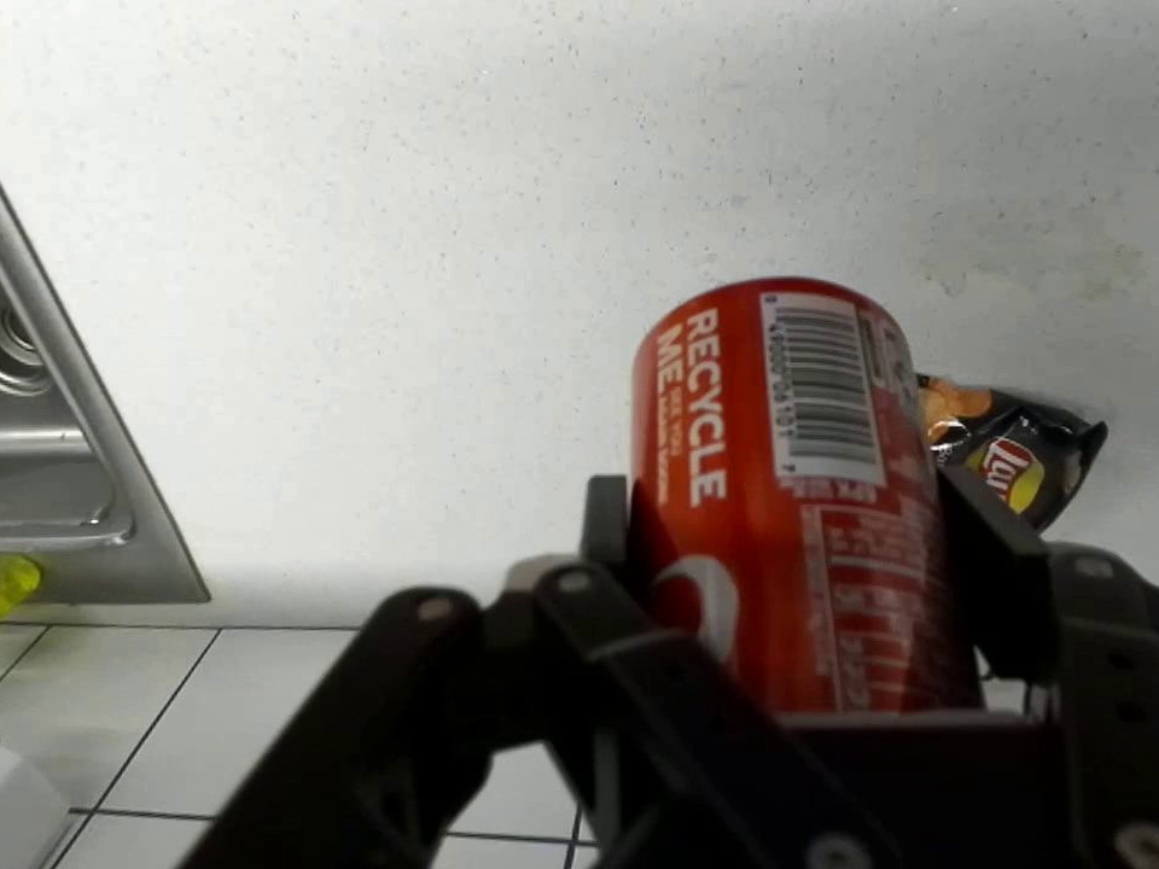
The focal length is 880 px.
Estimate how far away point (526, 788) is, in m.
0.69
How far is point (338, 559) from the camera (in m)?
0.81
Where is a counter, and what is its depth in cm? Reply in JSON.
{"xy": [380, 303], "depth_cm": 65.4}
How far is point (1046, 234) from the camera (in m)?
0.56
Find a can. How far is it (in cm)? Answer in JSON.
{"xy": [779, 482], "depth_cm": 14.0}
